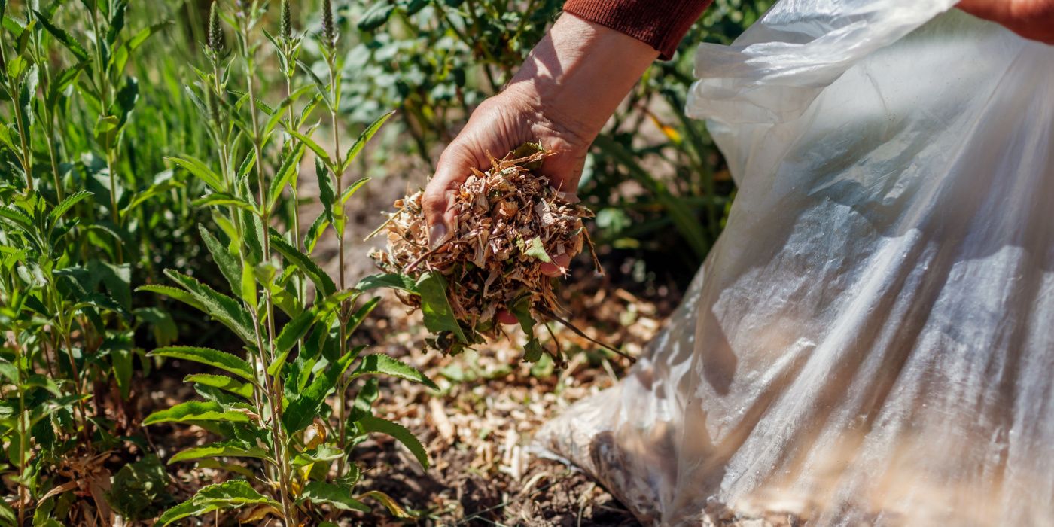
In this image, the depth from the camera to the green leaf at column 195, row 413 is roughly 0.675 meters.
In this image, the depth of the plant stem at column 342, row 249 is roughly 0.695 meters.
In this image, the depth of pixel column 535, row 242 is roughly 0.709 meters.
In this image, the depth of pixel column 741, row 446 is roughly 0.774 meters.
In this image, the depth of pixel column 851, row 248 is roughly 0.743 meters.
